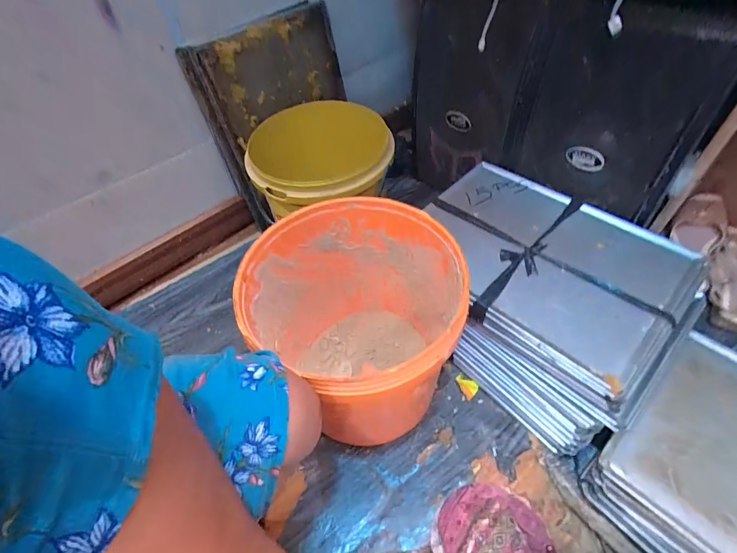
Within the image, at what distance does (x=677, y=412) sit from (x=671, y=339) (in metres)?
0.113

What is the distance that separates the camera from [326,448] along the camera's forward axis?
664mm

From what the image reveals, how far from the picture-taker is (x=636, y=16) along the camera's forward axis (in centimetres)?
51.8

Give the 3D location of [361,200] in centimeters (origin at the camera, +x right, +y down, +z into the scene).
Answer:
(-1.1, -11.8, 58.6)

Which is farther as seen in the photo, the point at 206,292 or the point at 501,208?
the point at 206,292

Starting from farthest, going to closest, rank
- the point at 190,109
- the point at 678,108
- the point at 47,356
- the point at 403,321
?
1. the point at 190,109
2. the point at 403,321
3. the point at 678,108
4. the point at 47,356

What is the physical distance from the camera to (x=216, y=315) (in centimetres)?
88.9

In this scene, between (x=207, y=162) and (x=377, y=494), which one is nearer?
(x=377, y=494)

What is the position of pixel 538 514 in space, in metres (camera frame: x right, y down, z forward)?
(0.253, 0.354, 0.561)

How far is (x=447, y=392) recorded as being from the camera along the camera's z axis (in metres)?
0.707

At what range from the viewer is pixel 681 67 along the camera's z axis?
0.531 meters

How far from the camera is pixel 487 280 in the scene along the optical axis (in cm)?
64.7

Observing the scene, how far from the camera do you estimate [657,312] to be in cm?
57.8

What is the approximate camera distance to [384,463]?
0.644m

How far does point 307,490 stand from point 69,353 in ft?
1.888

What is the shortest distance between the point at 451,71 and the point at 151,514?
2.677 feet

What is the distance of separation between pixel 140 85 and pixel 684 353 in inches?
44.28

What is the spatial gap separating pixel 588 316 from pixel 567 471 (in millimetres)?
250

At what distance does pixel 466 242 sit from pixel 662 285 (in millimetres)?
320

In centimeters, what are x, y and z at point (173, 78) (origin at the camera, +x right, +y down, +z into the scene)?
(-40.1, -40.8, 77.6)

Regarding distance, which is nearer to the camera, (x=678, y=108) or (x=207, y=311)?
(x=678, y=108)

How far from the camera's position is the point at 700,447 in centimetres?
56.6

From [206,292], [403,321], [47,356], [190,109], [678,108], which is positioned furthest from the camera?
[206,292]
